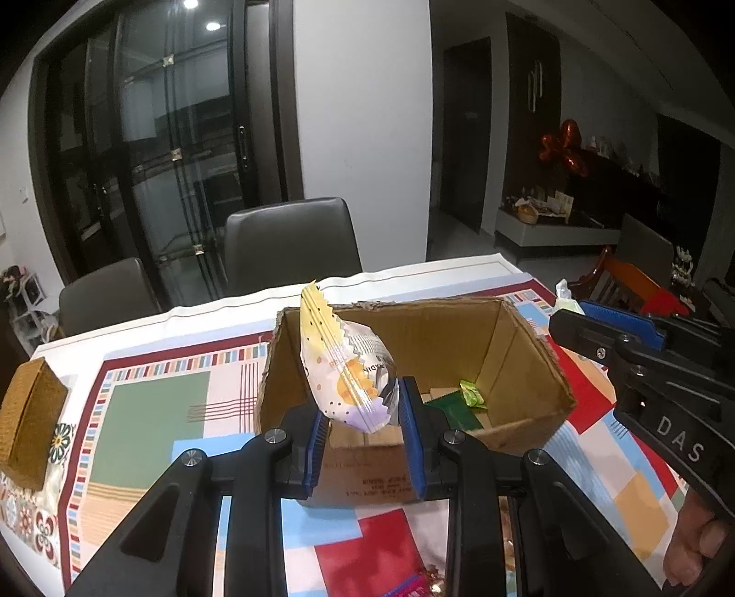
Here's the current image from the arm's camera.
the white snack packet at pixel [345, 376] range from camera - 8 cm
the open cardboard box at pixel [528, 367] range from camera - 23 cm
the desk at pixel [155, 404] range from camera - 34 cm
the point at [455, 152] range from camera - 278 cm
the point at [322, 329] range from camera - 9 cm
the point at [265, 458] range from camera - 7 cm
